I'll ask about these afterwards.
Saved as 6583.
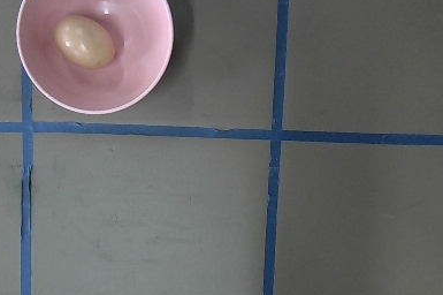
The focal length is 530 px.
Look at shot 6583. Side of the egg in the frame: left.
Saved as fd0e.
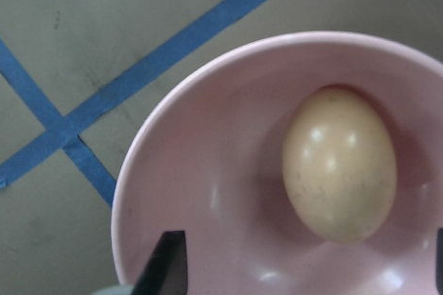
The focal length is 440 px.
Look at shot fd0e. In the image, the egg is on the right.
